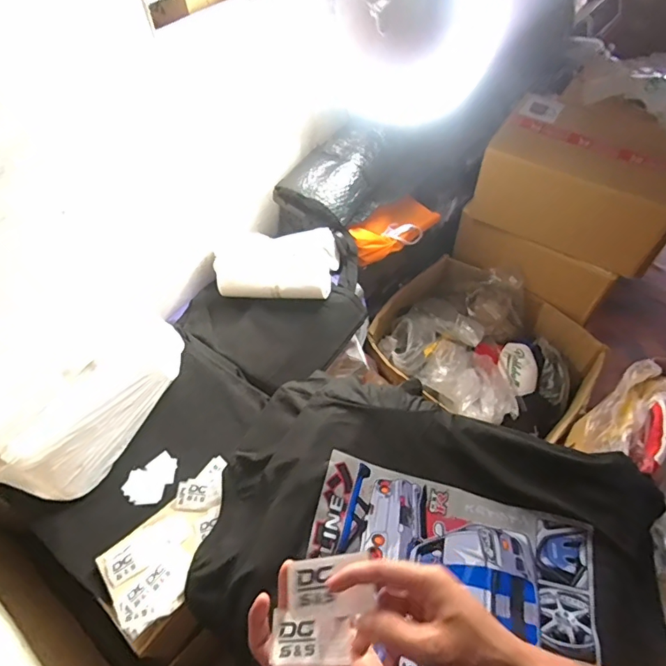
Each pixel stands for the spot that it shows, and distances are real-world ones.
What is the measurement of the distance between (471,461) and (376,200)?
71.5 cm

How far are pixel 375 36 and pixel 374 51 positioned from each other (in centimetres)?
8.9

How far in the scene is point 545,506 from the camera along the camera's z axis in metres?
0.74

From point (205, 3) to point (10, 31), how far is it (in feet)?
1.66

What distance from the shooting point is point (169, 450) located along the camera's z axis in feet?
2.76

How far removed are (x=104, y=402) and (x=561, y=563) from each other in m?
0.77

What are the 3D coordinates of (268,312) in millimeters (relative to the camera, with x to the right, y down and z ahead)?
(-148, -49, 1086)

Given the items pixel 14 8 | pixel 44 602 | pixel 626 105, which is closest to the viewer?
pixel 14 8

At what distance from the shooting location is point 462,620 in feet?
1.10

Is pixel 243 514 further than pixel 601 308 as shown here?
No

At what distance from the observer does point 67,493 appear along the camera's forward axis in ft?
2.62

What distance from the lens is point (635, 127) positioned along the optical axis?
114.5 centimetres

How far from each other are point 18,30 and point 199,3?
48.5 cm

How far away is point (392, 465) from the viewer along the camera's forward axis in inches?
30.45

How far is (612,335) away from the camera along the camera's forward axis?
166.0 centimetres

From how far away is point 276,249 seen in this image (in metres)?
1.14

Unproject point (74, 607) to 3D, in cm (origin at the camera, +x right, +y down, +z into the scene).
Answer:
(-51.0, 53.9, 98.0)

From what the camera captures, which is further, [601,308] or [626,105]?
[601,308]

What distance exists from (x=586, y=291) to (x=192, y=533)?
1157mm

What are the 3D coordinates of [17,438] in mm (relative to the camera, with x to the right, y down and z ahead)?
(-488, 161, 757)

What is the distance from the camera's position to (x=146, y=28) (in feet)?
2.53

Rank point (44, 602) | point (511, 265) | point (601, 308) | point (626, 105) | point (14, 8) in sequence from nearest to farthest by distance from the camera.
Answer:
point (14, 8) → point (44, 602) → point (626, 105) → point (511, 265) → point (601, 308)

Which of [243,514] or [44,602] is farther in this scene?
[44,602]
